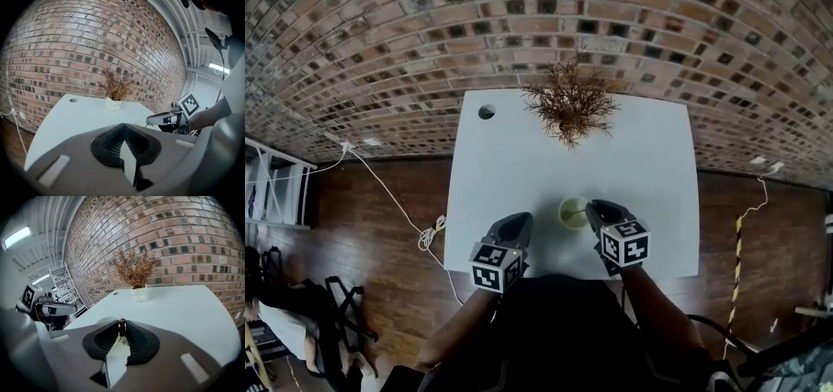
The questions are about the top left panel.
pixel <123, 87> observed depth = 31 cm
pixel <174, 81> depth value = 113 cm
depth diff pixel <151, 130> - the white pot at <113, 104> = -28 cm
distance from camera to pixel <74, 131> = 16 cm
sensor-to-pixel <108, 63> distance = 42 cm
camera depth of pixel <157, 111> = 122 cm
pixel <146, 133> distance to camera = 6 cm
